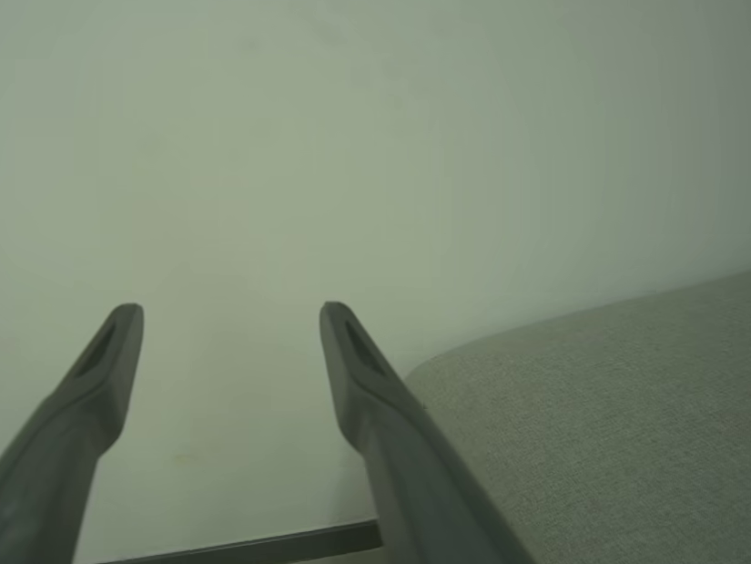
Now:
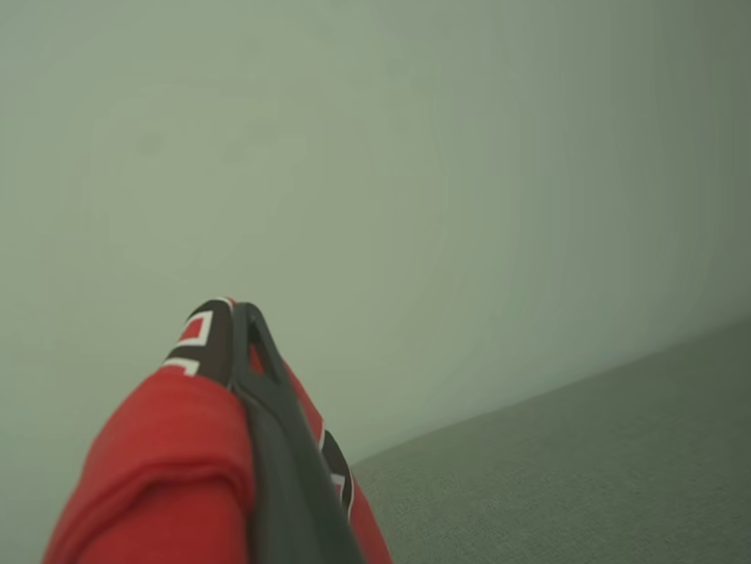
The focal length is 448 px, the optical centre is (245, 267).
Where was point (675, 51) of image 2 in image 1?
out of view
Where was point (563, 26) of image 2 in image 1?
out of view
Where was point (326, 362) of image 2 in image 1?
[452, 236]
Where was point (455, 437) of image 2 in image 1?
[654, 339]
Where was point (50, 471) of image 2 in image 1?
hidden
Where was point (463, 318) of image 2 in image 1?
[656, 186]
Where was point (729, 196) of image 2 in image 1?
out of view
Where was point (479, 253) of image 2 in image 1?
[700, 90]
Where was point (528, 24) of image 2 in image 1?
out of view
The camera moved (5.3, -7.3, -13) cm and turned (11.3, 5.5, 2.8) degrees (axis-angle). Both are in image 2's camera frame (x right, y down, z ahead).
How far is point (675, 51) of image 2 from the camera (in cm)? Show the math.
In image 1: out of view, so can't triangulate
Depth ≈ 50.4 cm
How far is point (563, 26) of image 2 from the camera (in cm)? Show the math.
In image 1: out of view, so can't triangulate
Depth ≈ 49.8 cm
